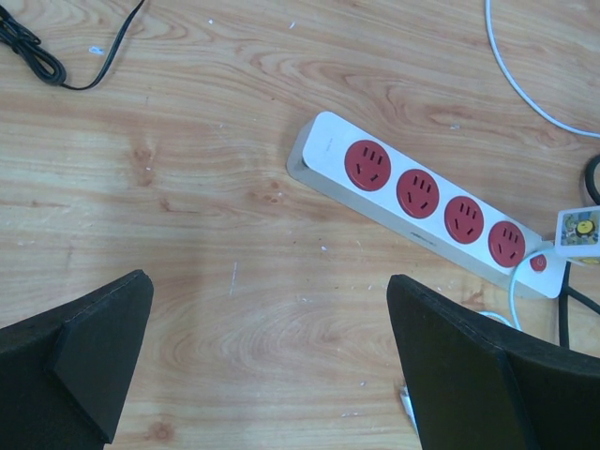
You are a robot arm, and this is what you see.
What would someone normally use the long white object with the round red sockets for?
Powering several electrical devices
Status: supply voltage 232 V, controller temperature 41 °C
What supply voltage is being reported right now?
232 V
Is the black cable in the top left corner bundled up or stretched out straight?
It is partly bundled up, with a loose end trailing away.
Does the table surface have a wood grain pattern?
Yes, it does
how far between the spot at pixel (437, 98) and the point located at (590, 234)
A straight line from the spot at pixel (437, 98) to the point located at (590, 234) would be 6.6 in long.
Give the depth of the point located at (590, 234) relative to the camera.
The camera sees the point located at (590, 234) at a depth of 10.1 in.
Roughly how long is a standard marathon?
About 42 kilometres
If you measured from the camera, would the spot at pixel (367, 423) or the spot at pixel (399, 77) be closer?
Of the spot at pixel (367, 423) and the spot at pixel (399, 77), the camera is closer to the spot at pixel (367, 423).
